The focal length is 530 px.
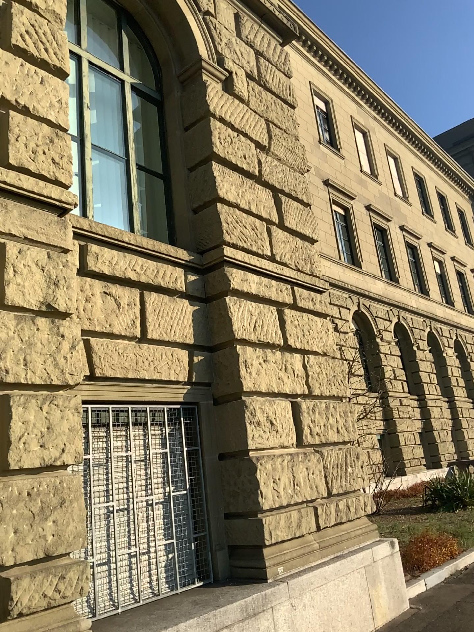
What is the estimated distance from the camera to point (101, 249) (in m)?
4.44

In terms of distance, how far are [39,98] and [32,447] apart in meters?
2.55

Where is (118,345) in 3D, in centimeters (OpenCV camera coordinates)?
(-97, 30, 433)

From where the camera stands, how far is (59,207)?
3848 millimetres

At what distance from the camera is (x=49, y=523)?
3086 millimetres

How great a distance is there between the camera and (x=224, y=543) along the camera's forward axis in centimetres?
460

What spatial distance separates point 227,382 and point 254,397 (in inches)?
11.6

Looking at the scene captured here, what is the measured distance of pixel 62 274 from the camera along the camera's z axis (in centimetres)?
369

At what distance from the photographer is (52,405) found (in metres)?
3.32

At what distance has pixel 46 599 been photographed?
2998 millimetres

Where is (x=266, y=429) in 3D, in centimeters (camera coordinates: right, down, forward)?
(29, 113, 495)

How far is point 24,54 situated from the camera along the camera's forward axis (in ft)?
13.1

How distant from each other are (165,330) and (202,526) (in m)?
1.78

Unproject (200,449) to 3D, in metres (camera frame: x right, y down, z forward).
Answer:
(-0.33, 1.30, 4.88)

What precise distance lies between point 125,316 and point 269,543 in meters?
2.39

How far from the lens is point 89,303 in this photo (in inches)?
164
